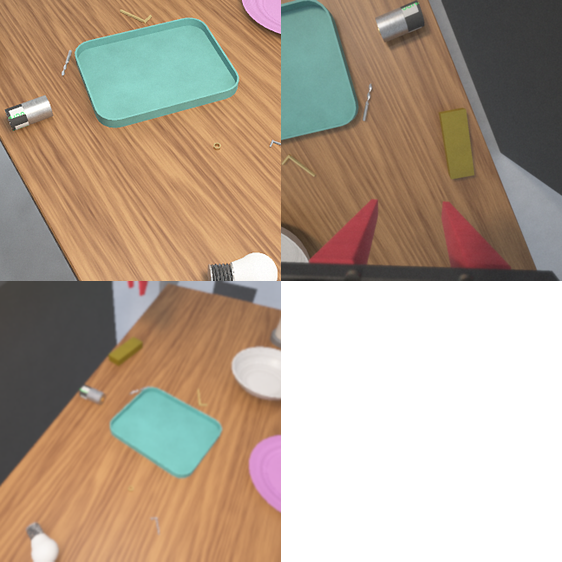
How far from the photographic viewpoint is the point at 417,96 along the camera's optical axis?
33.5 centimetres

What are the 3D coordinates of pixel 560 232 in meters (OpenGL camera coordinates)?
(0.908, -0.604, -1.439)

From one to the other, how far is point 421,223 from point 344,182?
0.160m

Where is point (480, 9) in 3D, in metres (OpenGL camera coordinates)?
(0.199, 0.440, -0.724)

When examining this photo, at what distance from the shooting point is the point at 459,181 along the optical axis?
37.6cm

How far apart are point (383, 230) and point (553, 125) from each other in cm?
55.1

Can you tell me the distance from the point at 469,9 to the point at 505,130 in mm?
541

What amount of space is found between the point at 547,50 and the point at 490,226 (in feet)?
1.387

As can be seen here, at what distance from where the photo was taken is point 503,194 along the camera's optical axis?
387mm

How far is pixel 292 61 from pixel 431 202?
1.059 feet

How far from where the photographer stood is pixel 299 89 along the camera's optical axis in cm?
31.8

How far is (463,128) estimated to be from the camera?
33.0 cm

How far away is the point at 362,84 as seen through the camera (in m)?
0.325

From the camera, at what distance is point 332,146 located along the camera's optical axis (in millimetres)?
346

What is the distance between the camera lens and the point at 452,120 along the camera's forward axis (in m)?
0.326

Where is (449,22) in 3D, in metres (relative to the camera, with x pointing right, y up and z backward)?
(0.140, 0.603, -1.086)

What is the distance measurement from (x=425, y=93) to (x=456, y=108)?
0.057 m

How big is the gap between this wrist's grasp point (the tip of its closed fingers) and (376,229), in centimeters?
30.7

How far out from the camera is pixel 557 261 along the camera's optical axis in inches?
58.89
